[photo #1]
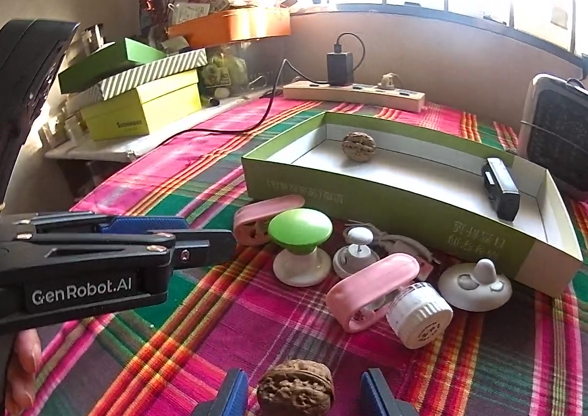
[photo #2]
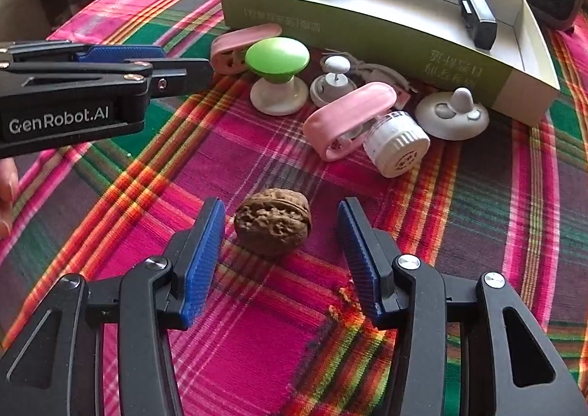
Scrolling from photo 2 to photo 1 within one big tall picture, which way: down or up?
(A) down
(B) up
B
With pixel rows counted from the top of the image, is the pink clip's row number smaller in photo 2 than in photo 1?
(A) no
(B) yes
B
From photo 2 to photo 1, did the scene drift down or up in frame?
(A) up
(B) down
B
